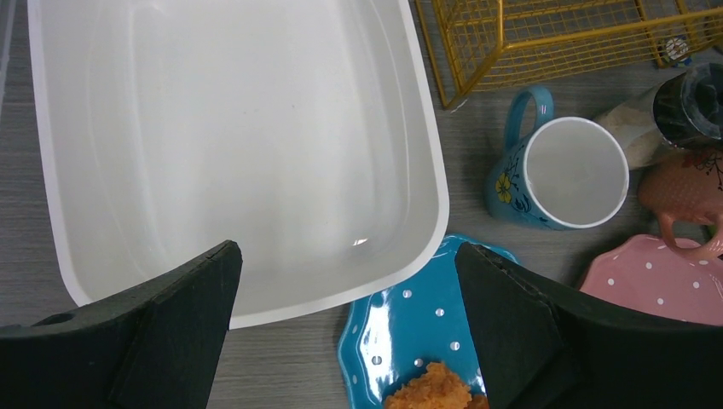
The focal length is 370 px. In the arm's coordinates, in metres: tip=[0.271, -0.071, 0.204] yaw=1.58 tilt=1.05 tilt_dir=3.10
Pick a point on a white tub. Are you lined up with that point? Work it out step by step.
White tub: at (237, 127)
Spot straight below the gripper: (336, 262)
Offset right in the picture ~ -0.095 m
Offset up in the picture ~ 0.125 m
Picture right, in the arm's axes = (cos(yaw), sin(yaw)) = (cos(1.58), sin(1.58)) = (-0.009, 1.000)
Picture up, in the arm's axes = (-sin(yaw), cos(yaw)) = (-1.000, -0.009)
Move = offset right * picture right + offset up * picture up = -0.095 * (-0.009, 1.000) + 0.125 * (-1.000, -0.009) = (-0.124, -0.096) m
Goal = tip + move = (0.271, -0.071) + (-0.124, -0.096) = (0.147, -0.167) m
Distance to move = sqrt((-0.124)**2 + (-0.096)**2) = 0.157 m
Lined up (within 0.02 m)? 0.157 >= 0.02, so no
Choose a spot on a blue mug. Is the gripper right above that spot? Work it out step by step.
Blue mug: at (556, 183)
Spot straight below the gripper: (336, 262)
Offset right in the picture ~ 0.194 m
Offset up in the picture ~ 0.069 m
Picture right, in the arm's axes = (cos(yaw), sin(yaw)) = (cos(1.58), sin(1.58)) = (-0.009, 1.000)
Picture up, in the arm's axes = (-sin(yaw), cos(yaw)) = (-1.000, -0.009)
Move = offset right * picture right + offset up * picture up = 0.194 * (-0.009, 1.000) + 0.069 * (-1.000, -0.009) = (-0.071, 0.193) m
Goal = tip + move = (0.271, -0.071) + (-0.071, 0.193) = (0.200, 0.122) m
Distance to move = sqrt((-0.071)**2 + 0.193**2) = 0.206 m
Lined up (within 0.02 m)? 0.206 >= 0.02, so no
